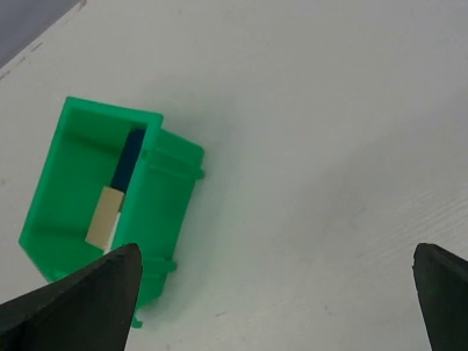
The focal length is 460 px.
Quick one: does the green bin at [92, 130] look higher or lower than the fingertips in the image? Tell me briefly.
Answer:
In the image, the green bin at [92, 130] appears higher than the fingertips.
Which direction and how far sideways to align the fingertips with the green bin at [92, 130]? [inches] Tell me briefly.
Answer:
Looks like 6.8 inches left.
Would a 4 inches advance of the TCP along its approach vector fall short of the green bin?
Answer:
Yes
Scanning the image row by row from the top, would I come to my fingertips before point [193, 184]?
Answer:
No.
